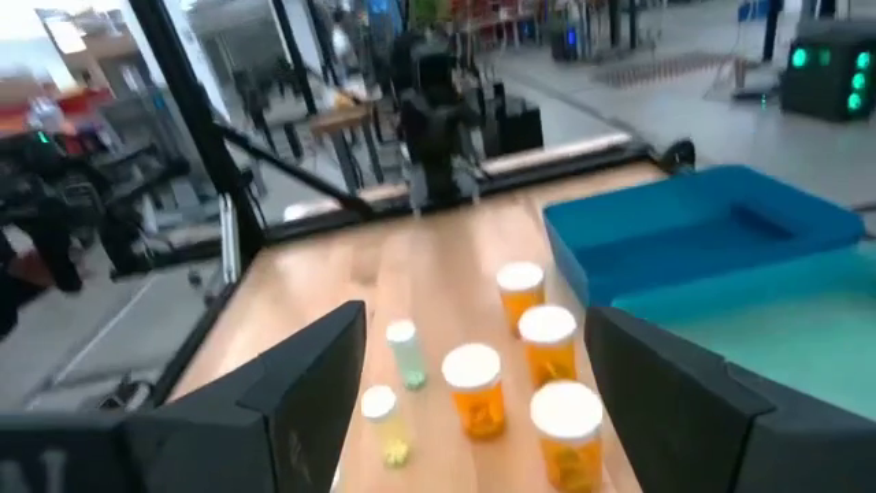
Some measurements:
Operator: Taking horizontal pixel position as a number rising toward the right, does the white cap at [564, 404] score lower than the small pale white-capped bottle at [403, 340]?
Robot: no
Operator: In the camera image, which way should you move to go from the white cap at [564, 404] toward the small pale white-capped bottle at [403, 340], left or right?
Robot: left
